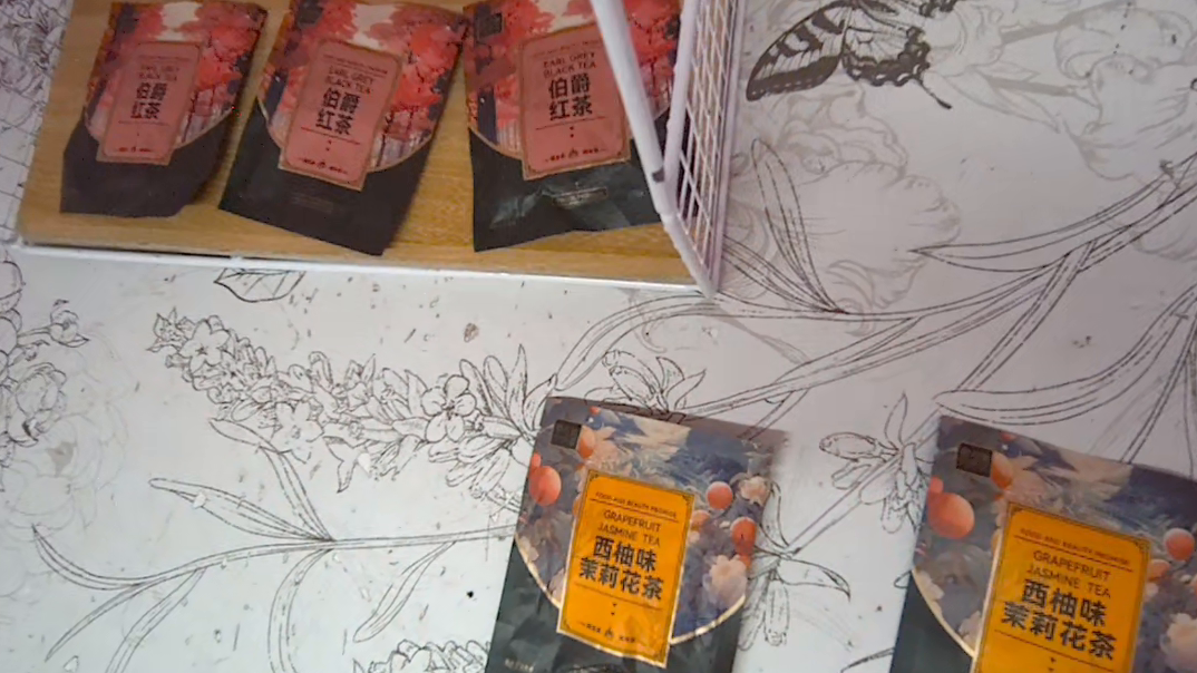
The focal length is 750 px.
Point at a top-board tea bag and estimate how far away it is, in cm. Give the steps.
Position in the image: (176, 52)
Endpoints: (122, 215), (192, 1)
Apparent span = √((192 − 122)² + (215 − 1)²) = 225 px
Real span ≈ 8.8 cm
Distance = focal length × real span / apparent span = 750 × 8.8 / 225 = 29.3 cm
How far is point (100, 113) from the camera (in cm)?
30.8
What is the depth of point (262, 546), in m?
0.277
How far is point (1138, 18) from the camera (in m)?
0.241
